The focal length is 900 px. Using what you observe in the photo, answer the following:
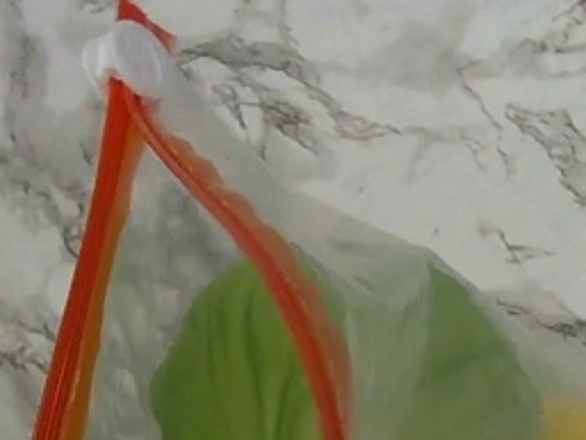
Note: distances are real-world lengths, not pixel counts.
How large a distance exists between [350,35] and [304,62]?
0.026 metres

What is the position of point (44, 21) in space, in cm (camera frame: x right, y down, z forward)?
(-14.2, -11.2, 55.1)

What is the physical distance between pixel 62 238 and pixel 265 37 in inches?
5.85

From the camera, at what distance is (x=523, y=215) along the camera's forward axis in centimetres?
38.6

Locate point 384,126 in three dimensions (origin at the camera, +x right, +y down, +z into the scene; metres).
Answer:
(0.044, -0.043, 0.431)

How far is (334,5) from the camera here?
47.0cm

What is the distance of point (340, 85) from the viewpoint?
45.0cm

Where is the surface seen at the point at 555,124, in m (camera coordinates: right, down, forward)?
(0.116, -0.042, 0.396)

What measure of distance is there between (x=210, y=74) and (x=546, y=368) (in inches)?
9.30

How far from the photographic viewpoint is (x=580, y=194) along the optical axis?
379mm

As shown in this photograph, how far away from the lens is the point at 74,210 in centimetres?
49.0

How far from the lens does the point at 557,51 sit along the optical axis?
0.409 metres

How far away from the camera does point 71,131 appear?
0.511 m

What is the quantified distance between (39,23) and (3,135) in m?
0.071

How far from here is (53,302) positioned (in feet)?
1.551

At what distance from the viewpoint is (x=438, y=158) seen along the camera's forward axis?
0.413 meters

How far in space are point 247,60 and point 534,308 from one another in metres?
0.204
